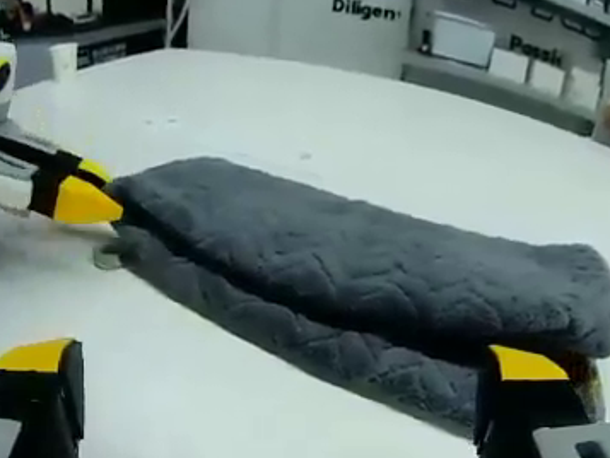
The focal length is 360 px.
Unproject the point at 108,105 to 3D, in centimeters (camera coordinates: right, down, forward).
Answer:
(-32.7, -20.2, 51.4)

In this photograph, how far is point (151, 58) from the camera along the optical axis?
2.770 ft

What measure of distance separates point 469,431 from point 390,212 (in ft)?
0.544

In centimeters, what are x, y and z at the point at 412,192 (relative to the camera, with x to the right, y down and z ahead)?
(11.5, -3.7, 37.3)

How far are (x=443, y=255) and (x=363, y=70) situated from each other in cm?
240.3

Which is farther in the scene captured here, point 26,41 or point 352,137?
point 26,41

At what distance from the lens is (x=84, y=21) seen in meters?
1.971

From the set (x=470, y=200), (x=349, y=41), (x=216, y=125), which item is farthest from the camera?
(x=349, y=41)

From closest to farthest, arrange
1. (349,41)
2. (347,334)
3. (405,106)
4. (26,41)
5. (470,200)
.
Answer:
1. (347,334)
2. (470,200)
3. (405,106)
4. (26,41)
5. (349,41)

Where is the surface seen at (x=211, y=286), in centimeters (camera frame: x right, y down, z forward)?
(-5.6, 3.5, 21.1)

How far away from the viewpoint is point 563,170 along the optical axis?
0.497m

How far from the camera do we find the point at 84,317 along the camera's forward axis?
19.5 centimetres

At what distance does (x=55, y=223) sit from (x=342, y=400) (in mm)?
268

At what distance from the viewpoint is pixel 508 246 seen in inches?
9.60

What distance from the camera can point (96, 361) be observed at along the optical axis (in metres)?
0.173

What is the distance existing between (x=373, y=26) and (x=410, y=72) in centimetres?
42.7

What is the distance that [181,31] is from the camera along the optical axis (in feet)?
7.638

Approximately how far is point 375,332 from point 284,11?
2.574 meters

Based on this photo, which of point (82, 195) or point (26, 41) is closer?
point (82, 195)

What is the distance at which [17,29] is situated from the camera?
179.6 cm

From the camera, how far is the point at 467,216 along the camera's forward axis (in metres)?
0.344

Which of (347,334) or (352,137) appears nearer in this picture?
(347,334)

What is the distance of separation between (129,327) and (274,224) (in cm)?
11.3
